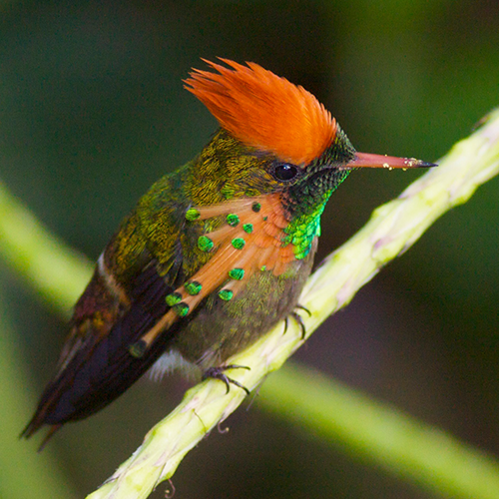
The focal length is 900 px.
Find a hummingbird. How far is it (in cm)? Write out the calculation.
Pixel: (208, 244)
Edge pixels: (43, 444), (318, 103)
Size in pixels = sqrt((318 - 43)**2 + (444 - 103)**2) = 438 px
Actual size ~ 5.9 cm
Depth = focal length * actual size / size in pixels = 900 * 5.9 / 438 = 12.1 cm
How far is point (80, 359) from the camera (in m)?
0.13
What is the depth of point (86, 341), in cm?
13.5
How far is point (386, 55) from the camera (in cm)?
16.9
